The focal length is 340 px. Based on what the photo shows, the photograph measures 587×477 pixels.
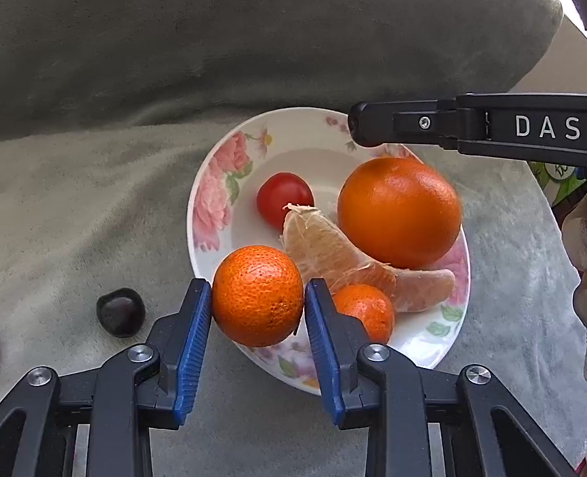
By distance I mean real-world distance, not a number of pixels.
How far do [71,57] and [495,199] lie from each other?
378 mm

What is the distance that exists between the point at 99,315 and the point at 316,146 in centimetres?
16.8

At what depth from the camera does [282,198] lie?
0.19 m

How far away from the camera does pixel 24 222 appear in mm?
153

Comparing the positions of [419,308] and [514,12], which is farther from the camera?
[514,12]

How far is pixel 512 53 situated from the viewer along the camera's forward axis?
0.903 ft

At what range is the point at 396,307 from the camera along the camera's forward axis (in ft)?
0.60

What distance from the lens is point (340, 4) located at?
19.1 centimetres

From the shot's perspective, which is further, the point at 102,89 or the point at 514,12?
the point at 514,12

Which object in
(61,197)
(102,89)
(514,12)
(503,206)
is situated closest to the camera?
(61,197)

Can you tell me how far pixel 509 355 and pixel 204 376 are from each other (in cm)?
22.9

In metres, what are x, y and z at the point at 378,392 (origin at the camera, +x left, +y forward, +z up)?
(-0.019, 0.070, -0.035)

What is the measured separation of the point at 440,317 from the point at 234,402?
0.13 metres

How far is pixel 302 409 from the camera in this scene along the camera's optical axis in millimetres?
169

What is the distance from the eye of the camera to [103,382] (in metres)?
0.06

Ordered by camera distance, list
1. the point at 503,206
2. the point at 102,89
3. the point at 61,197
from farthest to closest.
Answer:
the point at 503,206 > the point at 102,89 > the point at 61,197

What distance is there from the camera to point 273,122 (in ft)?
0.68

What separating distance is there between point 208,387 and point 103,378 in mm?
104

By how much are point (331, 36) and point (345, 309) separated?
18.8 centimetres

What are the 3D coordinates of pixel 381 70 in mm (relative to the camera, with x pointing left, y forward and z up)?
(-79, 262, 141)

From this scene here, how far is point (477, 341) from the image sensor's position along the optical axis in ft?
0.73

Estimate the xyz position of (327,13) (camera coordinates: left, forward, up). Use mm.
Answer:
(-27, 195, 150)

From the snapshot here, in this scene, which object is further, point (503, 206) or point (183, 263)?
point (503, 206)
